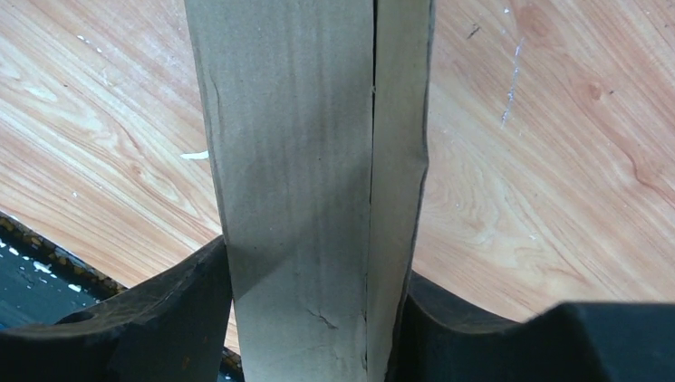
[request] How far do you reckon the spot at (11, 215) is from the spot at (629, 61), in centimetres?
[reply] 35 cm
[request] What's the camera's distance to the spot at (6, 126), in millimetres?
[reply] 198 mm
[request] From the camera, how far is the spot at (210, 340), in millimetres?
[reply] 113 mm
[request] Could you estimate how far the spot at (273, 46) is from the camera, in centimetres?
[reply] 10 cm
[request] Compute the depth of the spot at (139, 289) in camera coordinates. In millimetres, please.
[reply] 91 mm
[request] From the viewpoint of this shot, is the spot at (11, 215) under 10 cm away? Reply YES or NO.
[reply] NO
